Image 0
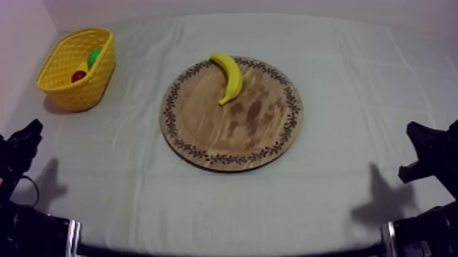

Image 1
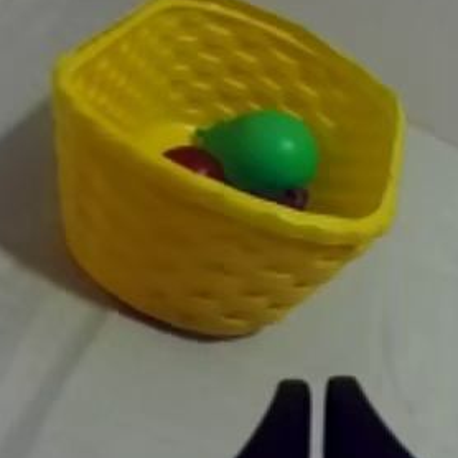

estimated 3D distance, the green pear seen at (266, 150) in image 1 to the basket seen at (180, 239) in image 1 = 135 millimeters
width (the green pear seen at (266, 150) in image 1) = 65 millimeters
